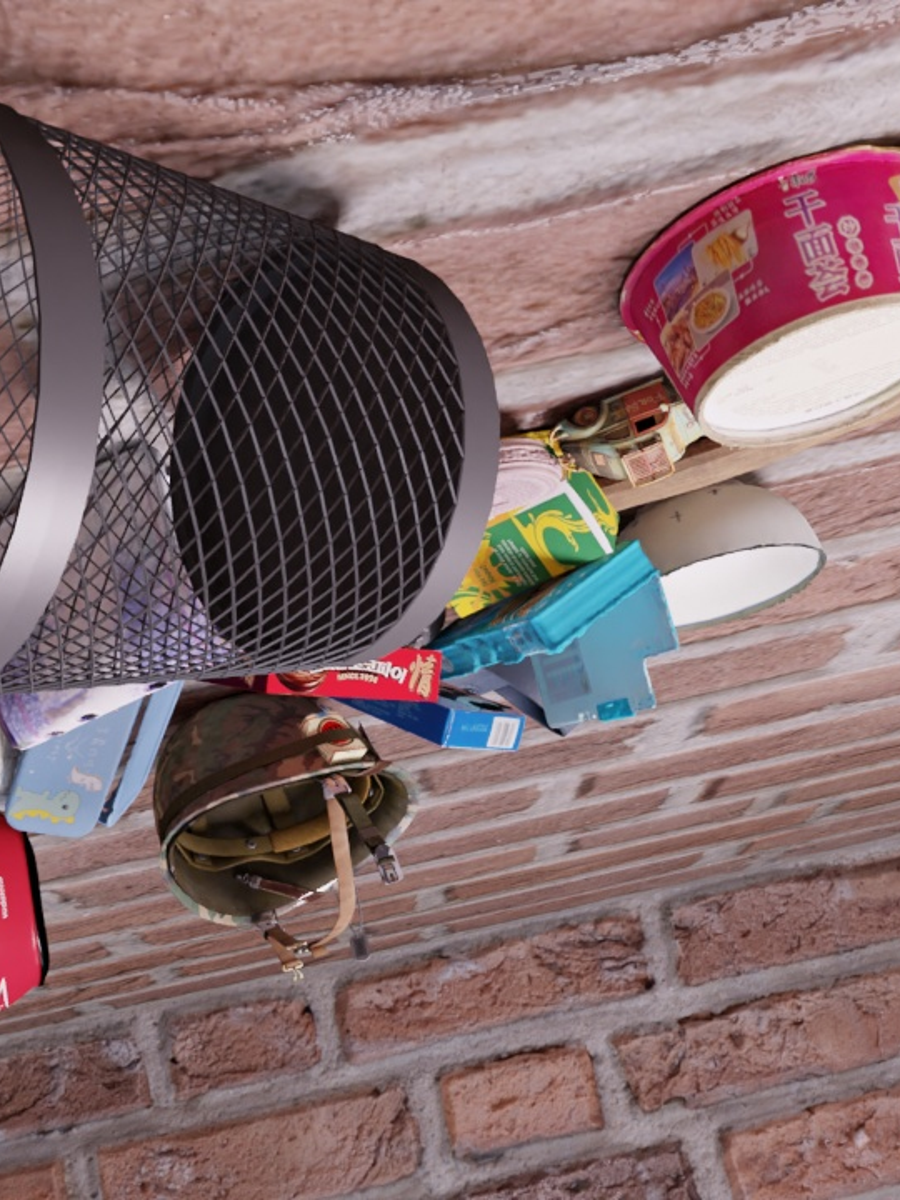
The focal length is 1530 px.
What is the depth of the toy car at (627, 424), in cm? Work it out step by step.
Opposite edges: (573, 460), (693, 414)
Actual size ≈ 7.5 cm
Size in pixels = √((693 - 573)² + (460 - 414)²) = 129 px
Distance = focal length × actual size / size in pixels = 1530 × 7.5 / 129 = 89.0 cm
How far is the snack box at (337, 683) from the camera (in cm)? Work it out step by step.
Opposite edges: (210, 682), (441, 680)
Actual size ≈ 16.3 cm
Size in pixels = √((441 - 210)² + (682 - 680)²) = 231 px
Distance = focal length × actual size / size in pixels = 1530 × 16.3 / 231 = 108.0 cm
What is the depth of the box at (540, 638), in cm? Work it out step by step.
Opposite edges: (444, 683), (661, 579)
Actual size ≈ 16.7 cm
Size in pixels = √((661 - 444)² + (683 - 579)²) = 241 px
Distance = focal length × actual size / size in pixels = 1530 × 16.7 / 241 = 106.0 cm
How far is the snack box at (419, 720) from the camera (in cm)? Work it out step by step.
Opposite edges: (336, 700), (520, 712)
Actual size ≈ 14.5 cm
Size in pixels = √((520 - 336)² + (712 - 700)²) = 184 px
Distance = focal length × actual size / size in pixels = 1530 × 14.5 / 184 = 120.6 cm
